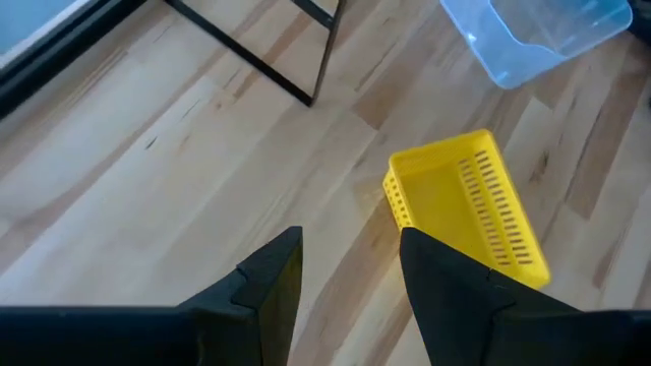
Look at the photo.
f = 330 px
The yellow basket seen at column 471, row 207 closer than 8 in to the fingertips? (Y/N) N.
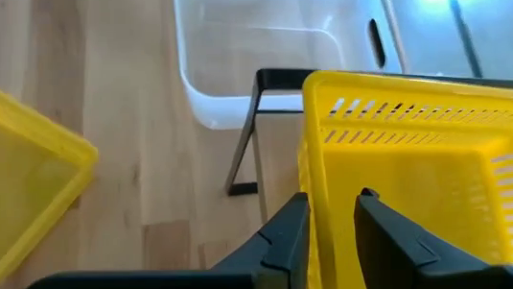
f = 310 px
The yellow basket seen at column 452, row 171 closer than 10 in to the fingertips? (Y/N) Y.
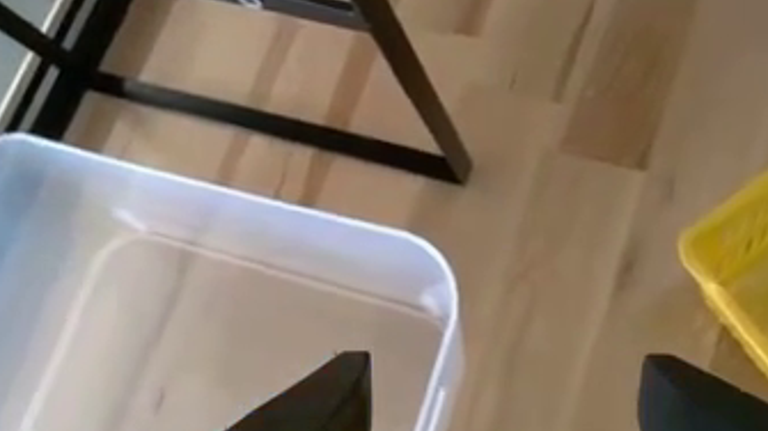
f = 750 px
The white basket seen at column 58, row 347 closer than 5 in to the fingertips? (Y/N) N.
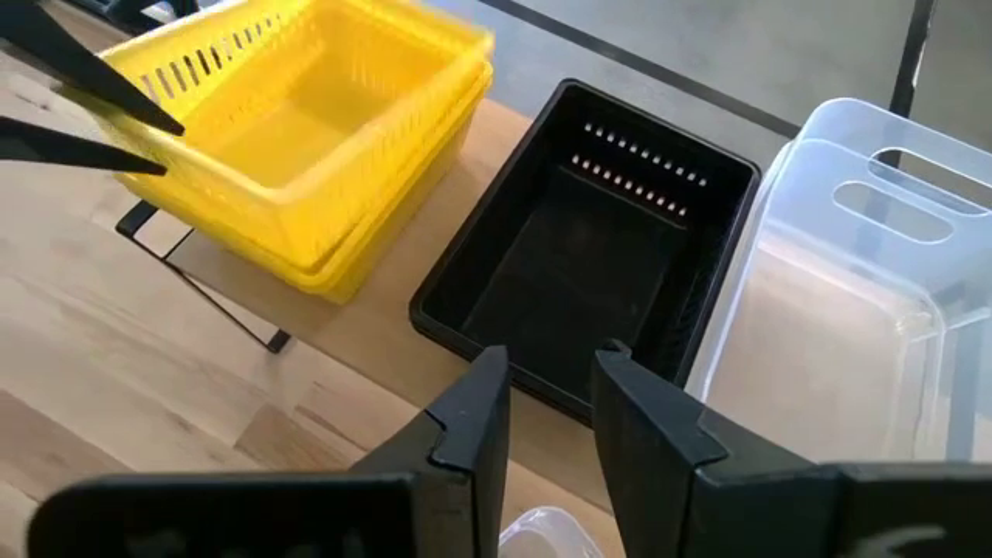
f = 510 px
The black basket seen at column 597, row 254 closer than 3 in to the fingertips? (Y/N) N.
